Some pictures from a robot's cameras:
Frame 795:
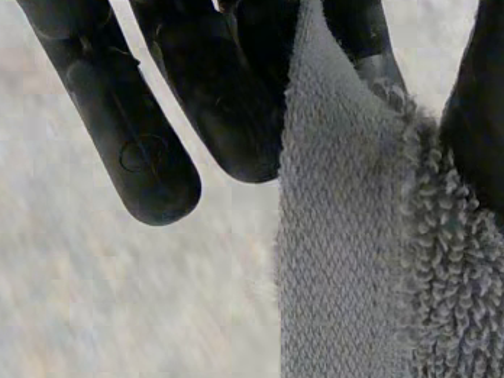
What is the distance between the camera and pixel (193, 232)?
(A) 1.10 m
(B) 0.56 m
(B) 0.56 m
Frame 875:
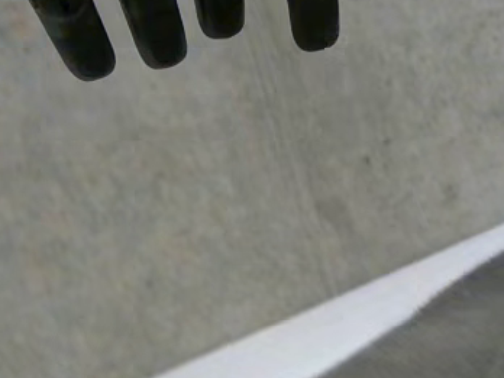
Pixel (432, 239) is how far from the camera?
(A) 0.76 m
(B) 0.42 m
(A) 0.76 m
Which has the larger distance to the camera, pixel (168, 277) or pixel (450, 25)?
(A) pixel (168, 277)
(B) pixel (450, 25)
(B) pixel (450, 25)
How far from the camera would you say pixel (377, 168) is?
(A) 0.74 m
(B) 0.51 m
(A) 0.74 m
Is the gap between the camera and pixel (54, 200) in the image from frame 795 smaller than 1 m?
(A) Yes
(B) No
(A) Yes
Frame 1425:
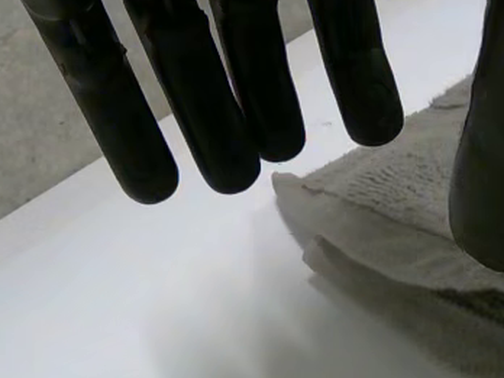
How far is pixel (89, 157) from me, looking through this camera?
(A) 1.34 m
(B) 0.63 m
(B) 0.63 m
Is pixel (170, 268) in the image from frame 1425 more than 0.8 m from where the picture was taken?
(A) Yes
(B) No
(B) No
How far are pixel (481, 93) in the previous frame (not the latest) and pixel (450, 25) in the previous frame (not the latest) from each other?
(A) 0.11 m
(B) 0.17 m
(A) 0.11 m
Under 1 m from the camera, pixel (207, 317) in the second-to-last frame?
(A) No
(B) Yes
(B) Yes
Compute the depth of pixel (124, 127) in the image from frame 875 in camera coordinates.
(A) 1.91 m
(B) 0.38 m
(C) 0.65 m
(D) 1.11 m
(C) 0.65 m
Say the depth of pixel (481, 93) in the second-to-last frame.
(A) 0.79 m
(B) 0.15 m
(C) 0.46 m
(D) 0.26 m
(A) 0.79 m
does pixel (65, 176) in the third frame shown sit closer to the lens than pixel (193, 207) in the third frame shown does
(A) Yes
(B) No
(B) No
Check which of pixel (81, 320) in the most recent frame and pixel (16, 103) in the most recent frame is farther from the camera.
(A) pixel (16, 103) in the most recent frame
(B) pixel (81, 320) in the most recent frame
(A) pixel (16, 103) in the most recent frame
